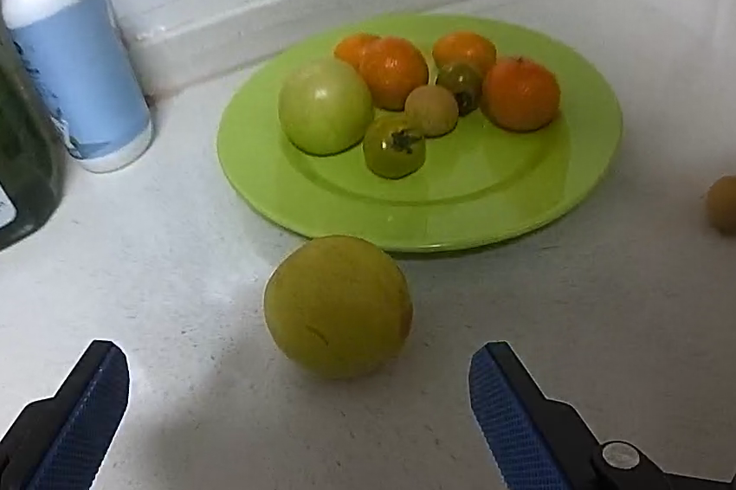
In the camera image, is the large yellow-green fruit at (336, 301) up or down from the green plate at (489, 184)?
Answer: down
I'm curious, is the large yellow-green fruit at (336, 301) narrower than 2 cm? (Y/N)
Answer: N
Seen from the wrist camera, is moving the large yellow-green fruit at (336, 301) toward the green plate at (489, 184) a move to the right or to the left?
Answer: right
